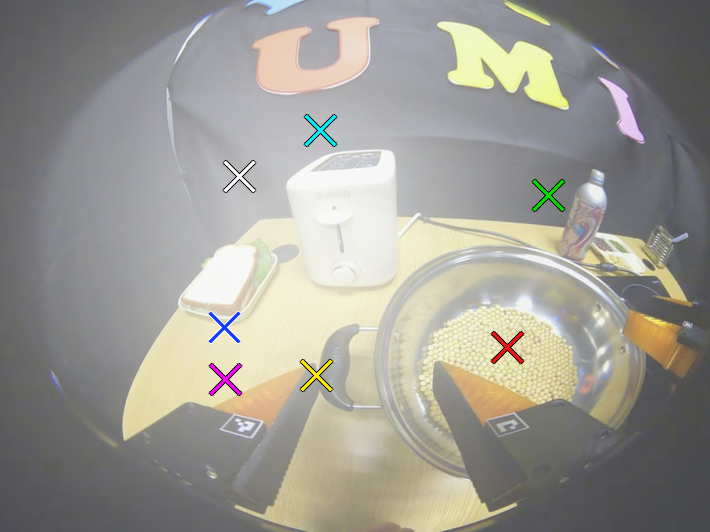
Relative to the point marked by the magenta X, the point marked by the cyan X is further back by 243 millimeters.
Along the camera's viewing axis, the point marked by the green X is 438 millimeters out.
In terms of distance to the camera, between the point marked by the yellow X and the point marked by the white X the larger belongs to the point marked by the white X.
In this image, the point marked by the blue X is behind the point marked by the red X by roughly 71 millimeters.
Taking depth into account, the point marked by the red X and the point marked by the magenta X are 297 millimeters apart.
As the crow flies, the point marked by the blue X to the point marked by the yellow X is 190 millimeters.
